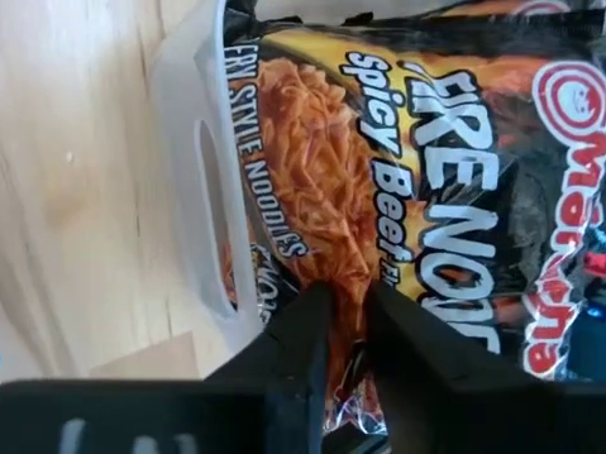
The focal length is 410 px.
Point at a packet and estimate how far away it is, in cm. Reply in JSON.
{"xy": [424, 132], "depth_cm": 9.7}
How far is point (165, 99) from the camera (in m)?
0.156
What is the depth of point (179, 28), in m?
0.153
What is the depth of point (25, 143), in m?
0.134
